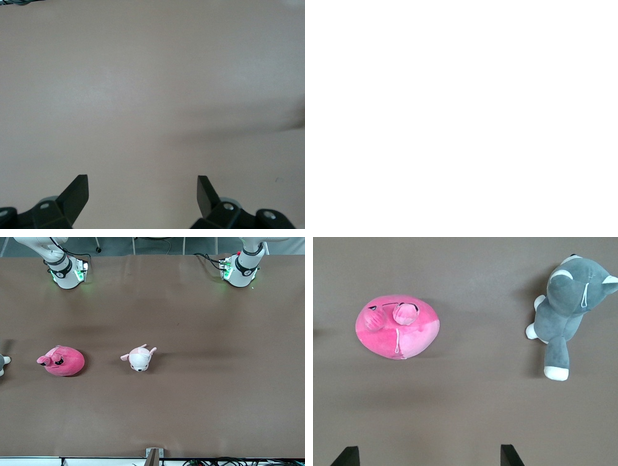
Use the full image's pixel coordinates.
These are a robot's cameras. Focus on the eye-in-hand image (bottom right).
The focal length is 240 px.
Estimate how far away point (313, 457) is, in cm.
72.0
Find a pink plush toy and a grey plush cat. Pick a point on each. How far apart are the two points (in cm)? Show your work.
Pink plush toy: at (397, 327), depth: about 48.5 cm
Grey plush cat: at (568, 306), depth: about 48.7 cm
Offset in the image plane: about 35.3 cm
Depth offset = 48.7 - 48.5 = 0.2 cm
Total distance = sqrt(offset in the image plane^2 + depth offset^2) = sqrt(35.3^2 + 0.2^2) = 35.3 cm
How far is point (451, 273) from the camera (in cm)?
60.5
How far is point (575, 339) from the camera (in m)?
0.626
